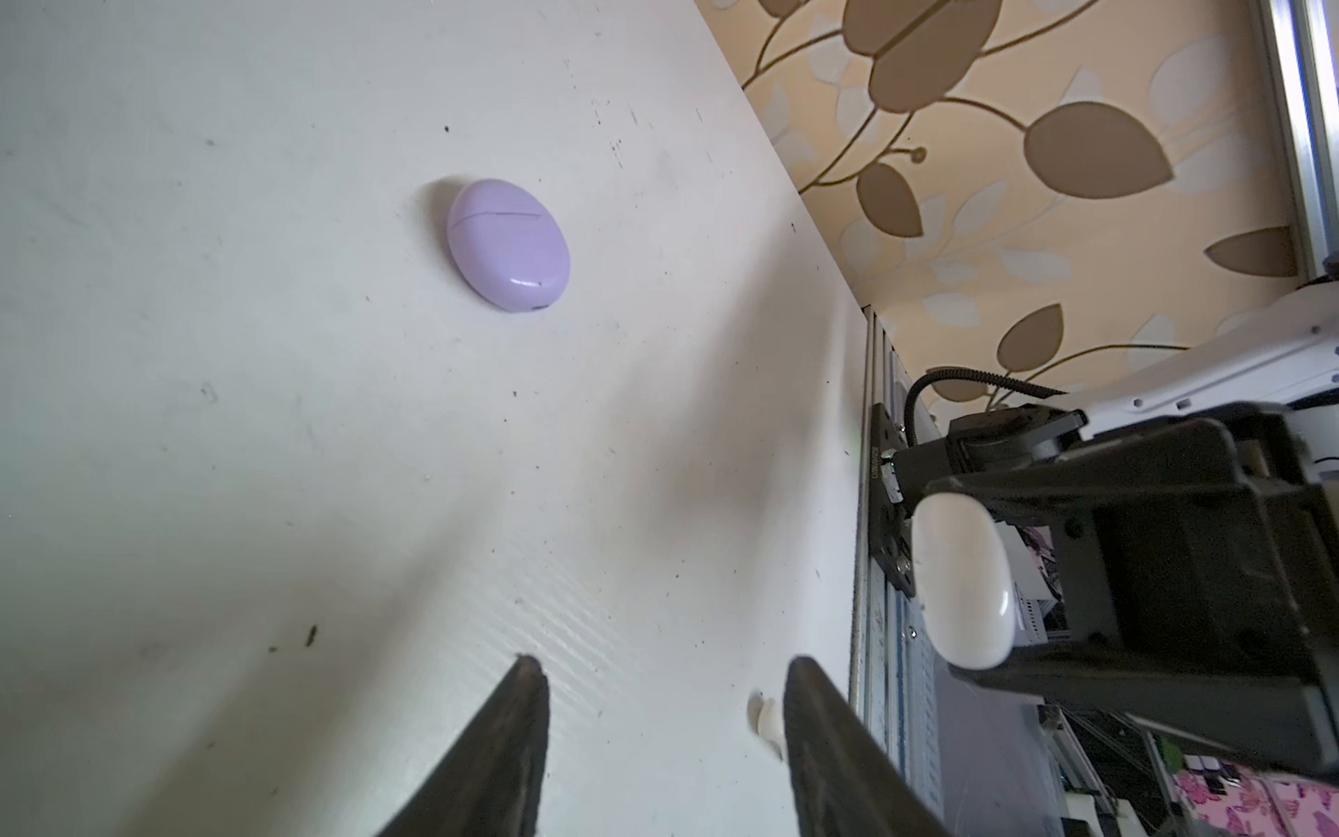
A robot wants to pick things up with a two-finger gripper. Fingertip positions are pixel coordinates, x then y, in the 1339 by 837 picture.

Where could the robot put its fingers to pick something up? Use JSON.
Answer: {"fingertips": [[428, 179], [569, 324]]}

